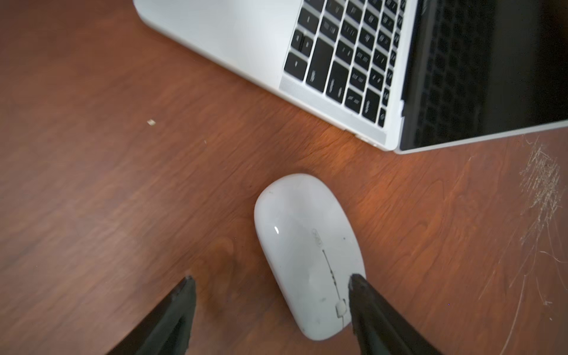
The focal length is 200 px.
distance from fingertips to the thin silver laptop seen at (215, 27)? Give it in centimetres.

15.0 cm

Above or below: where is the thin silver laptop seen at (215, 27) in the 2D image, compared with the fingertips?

above

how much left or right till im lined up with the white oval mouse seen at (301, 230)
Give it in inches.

0.6 in right

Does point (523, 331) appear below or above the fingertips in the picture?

below

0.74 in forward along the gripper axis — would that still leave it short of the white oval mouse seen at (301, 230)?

yes

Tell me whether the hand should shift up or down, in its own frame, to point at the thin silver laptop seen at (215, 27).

up

